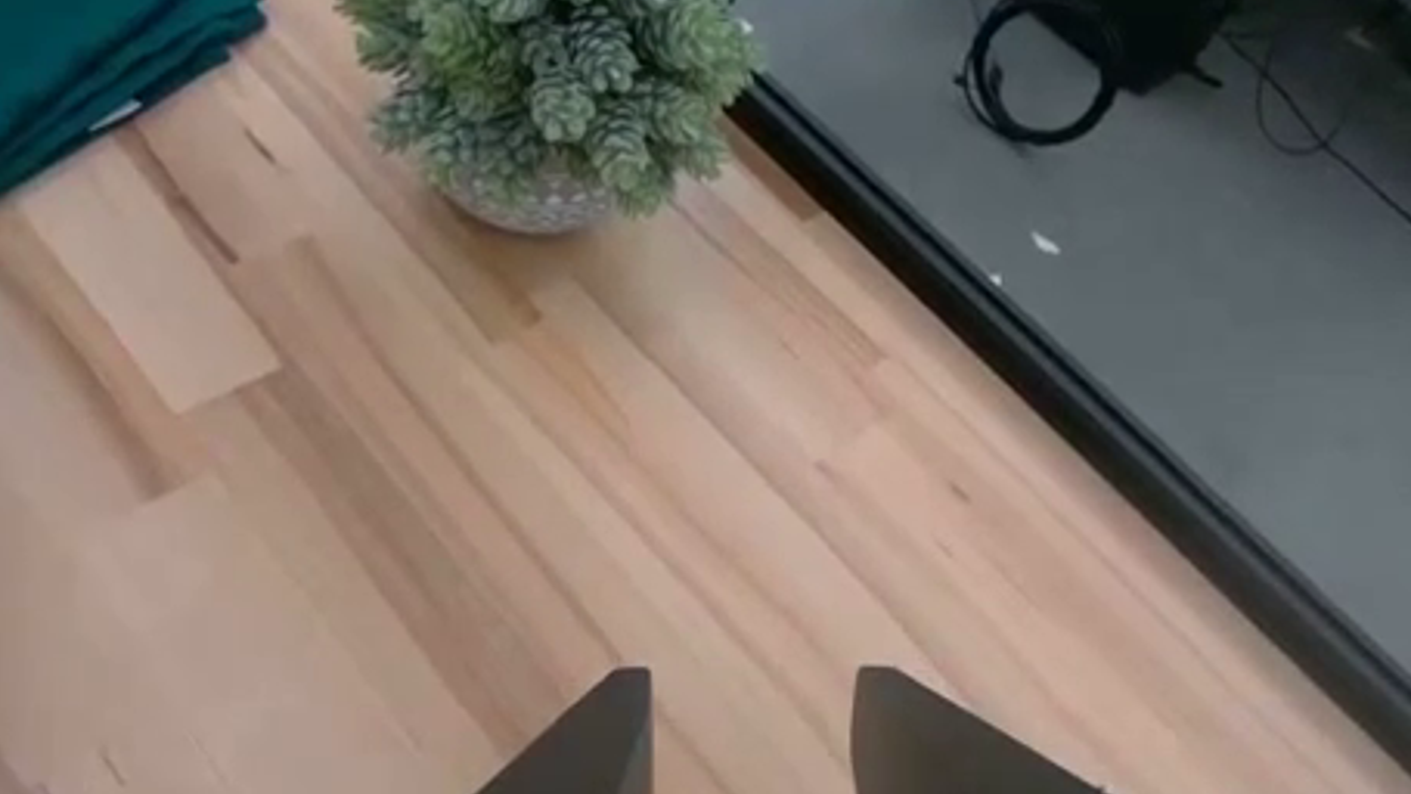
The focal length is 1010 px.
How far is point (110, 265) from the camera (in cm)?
37.0
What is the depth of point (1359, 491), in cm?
173.0
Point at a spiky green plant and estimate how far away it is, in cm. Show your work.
Location: (572, 66)
Endpoints: (398, 88), (742, 88)
Span in the image = 742 - 398 = 344 px
Real span ≈ 12.0 cm
Distance from the camera = focal length * real span / span in the image = 1010 * 12.0 / 344 = 35.2 cm
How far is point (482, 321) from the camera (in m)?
0.40
